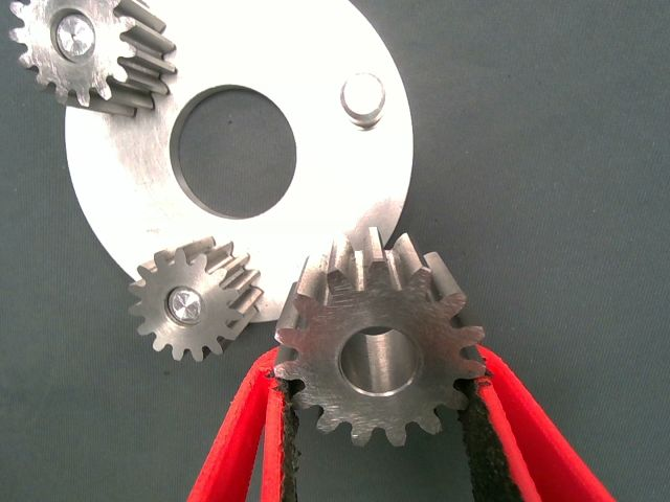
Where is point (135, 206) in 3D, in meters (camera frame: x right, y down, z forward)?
(-0.079, -0.020, 0.158)

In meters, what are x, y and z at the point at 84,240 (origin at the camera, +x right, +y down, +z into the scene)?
(-0.108, -0.008, 0.171)

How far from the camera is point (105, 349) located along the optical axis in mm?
182

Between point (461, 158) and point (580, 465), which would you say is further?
point (461, 158)

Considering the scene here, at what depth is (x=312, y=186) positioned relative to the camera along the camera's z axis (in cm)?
15.1

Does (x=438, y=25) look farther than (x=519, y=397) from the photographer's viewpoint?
Yes

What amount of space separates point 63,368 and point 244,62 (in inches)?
6.30

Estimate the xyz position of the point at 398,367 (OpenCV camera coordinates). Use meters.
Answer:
(0.013, 0.023, 0.084)

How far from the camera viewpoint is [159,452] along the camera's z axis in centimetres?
19.4

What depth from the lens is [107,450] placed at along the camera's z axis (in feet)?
0.638

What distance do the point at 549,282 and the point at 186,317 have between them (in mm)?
139

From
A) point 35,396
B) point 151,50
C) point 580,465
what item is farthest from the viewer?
point 35,396

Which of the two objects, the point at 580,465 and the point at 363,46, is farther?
the point at 363,46

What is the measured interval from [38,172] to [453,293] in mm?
178

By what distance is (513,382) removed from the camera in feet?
0.252

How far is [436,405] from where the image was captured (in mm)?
80

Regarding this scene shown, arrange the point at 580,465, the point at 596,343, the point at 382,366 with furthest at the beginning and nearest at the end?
1. the point at 596,343
2. the point at 382,366
3. the point at 580,465

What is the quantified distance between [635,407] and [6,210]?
282mm

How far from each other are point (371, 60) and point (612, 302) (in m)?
0.133

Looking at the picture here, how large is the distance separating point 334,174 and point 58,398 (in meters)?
0.170

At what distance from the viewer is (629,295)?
159 millimetres

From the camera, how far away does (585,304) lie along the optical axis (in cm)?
16.1

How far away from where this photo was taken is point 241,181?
15.8 cm
